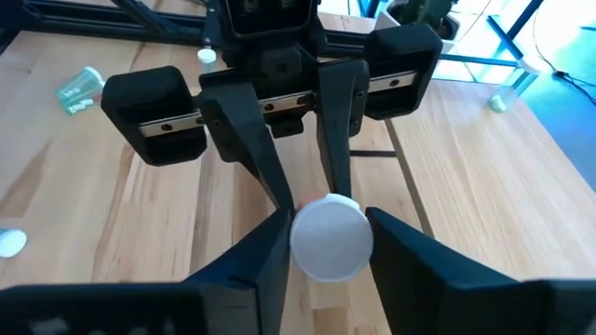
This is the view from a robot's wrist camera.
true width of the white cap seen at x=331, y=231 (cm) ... 2.7
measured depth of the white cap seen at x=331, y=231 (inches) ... 3.8
